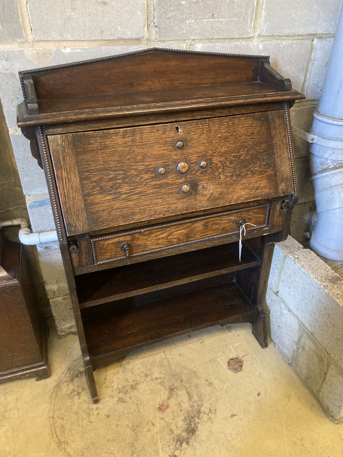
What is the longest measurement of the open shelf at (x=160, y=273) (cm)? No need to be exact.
Roughly 63 centimeters.
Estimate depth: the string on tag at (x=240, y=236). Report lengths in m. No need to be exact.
The depth is 1.45 meters.
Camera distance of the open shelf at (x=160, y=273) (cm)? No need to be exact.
About 160 centimeters from the camera.
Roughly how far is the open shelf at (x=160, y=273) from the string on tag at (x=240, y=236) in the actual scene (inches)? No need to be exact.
It's about 13 inches.
